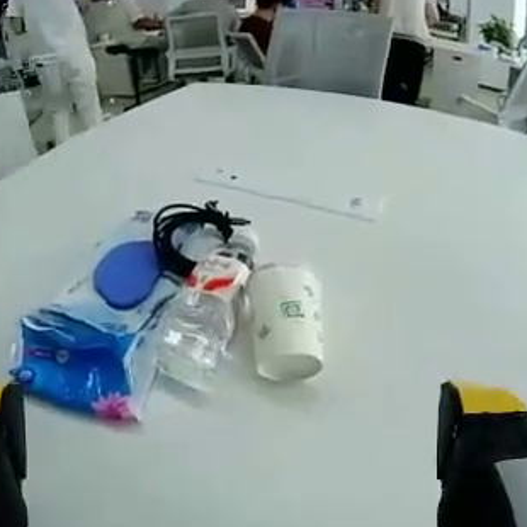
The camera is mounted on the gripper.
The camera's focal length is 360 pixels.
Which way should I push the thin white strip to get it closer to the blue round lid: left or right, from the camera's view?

left

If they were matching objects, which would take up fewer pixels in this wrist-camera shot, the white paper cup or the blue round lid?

the blue round lid

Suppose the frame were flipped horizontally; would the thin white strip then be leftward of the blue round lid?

yes

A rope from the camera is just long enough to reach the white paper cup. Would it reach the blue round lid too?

no

